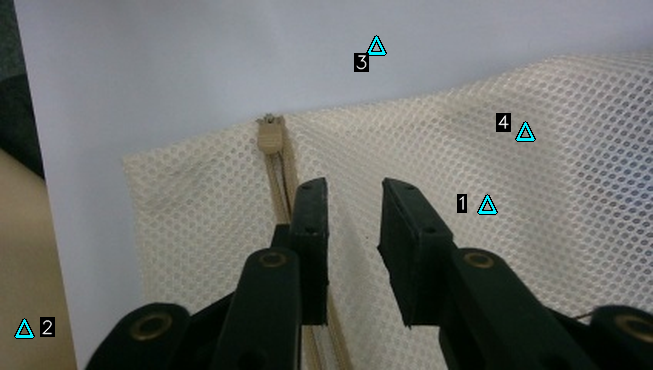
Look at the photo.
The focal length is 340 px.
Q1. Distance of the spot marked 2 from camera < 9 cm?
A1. No.

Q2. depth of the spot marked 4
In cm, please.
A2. About 15.8 cm.

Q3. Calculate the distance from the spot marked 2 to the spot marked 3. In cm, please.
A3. About 23.6 cm.

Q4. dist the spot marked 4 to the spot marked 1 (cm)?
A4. About 3.9 cm.

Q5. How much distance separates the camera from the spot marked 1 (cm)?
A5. About 16.1 cm.

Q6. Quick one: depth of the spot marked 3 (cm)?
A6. About 17.9 cm.

